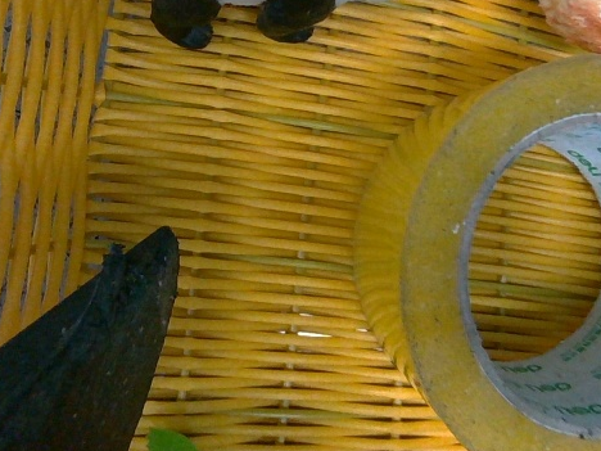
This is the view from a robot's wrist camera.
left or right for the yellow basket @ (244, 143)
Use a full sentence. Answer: To grasp the yellow basket, the jaws have to slide left.
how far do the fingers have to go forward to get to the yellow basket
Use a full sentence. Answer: The approach-axis offset between the TCP and the yellow basket is 6.2 centimetres.
